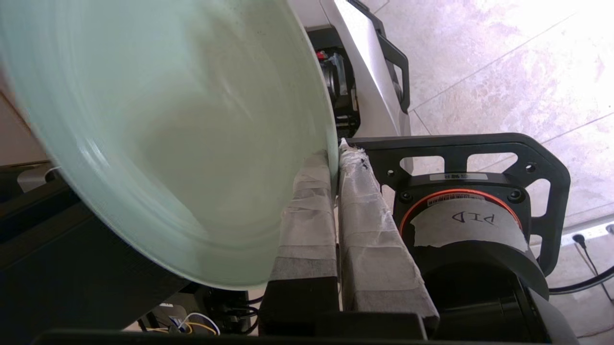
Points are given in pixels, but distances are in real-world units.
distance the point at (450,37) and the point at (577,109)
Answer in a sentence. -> The distance separating the point at (450,37) and the point at (577,109) is roughly 458 mm.
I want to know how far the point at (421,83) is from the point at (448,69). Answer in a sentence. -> The actual distance between the point at (421,83) and the point at (448,69) is close to 89 mm.
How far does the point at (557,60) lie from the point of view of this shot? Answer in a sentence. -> The distance from the camera to the point at (557,60) is 891 mm.
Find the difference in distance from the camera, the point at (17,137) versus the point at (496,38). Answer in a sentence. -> Behind the point at (496,38), at a greater camera distance, sits the point at (17,137), by 548 mm.
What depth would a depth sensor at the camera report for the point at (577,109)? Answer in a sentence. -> From where the picture was taken, the point at (577,109) is about 951 mm away.
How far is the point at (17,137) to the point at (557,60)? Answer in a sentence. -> The Euclidean distance from the point at (17,137) to the point at (557,60) measures 2163 mm.
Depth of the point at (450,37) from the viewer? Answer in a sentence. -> The depth of the point at (450,37) is 925 mm.
